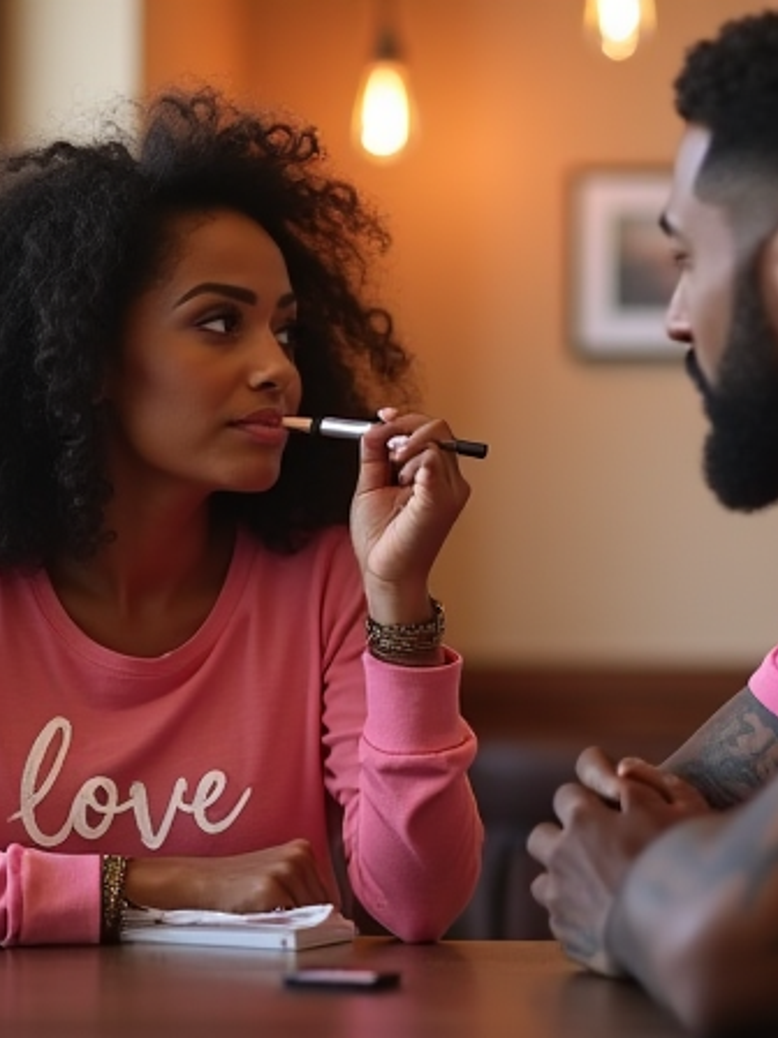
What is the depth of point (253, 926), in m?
1.548
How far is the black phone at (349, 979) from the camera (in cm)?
136.3
